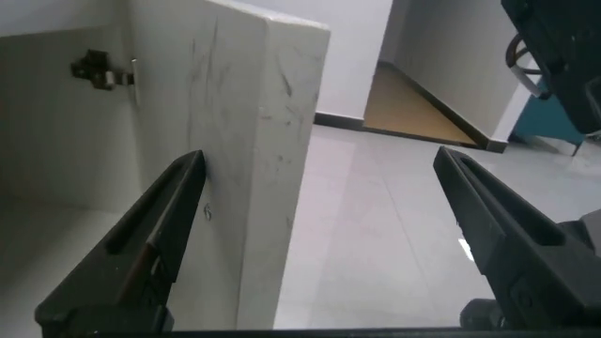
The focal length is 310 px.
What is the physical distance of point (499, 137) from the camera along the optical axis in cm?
174.7

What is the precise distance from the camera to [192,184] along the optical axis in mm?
111

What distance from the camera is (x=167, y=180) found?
0.104m
